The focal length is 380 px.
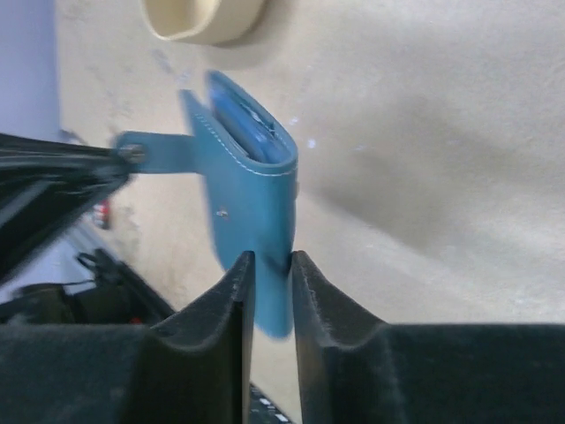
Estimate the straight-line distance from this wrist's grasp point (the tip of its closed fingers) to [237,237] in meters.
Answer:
0.02

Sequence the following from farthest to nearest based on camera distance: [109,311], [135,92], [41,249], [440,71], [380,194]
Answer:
[109,311], [135,92], [380,194], [440,71], [41,249]

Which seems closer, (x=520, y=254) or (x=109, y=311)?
(x=520, y=254)

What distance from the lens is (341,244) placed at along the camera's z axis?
0.25m

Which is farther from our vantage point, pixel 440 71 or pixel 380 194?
pixel 380 194

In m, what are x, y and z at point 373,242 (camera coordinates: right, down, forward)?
(0.056, 0.019, 0.237)

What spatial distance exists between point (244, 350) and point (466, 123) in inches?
6.11

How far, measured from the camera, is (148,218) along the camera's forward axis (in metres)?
0.43

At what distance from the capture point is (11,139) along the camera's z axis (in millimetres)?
165

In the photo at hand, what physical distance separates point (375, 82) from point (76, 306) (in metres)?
0.41

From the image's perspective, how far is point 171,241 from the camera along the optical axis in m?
0.41

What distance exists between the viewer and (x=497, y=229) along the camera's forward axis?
0.616 ft

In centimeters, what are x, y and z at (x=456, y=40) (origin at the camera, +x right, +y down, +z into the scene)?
(8.4, -8.3, 18.6)

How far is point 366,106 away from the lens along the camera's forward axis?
0.22 metres

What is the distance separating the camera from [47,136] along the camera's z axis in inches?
23.90

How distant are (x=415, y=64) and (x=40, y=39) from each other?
0.58 meters

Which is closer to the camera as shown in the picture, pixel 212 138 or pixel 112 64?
pixel 212 138

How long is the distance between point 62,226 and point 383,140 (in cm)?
17.3

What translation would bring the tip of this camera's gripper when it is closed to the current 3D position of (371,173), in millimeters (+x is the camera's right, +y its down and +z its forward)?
(56, -41, 80)

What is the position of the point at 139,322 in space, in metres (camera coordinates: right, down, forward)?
(-0.176, 0.136, 0.465)

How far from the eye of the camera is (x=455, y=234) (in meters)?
0.20

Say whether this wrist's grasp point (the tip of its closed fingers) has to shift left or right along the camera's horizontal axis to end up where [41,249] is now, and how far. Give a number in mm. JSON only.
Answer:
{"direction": "left", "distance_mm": 106}

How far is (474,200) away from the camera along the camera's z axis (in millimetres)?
193

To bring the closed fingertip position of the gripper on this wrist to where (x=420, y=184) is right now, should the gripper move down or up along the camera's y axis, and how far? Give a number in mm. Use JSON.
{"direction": "up", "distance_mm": 33}

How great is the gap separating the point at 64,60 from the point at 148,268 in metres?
0.32

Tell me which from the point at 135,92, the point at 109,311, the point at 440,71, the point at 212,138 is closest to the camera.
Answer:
the point at 212,138

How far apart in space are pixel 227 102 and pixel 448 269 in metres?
0.14
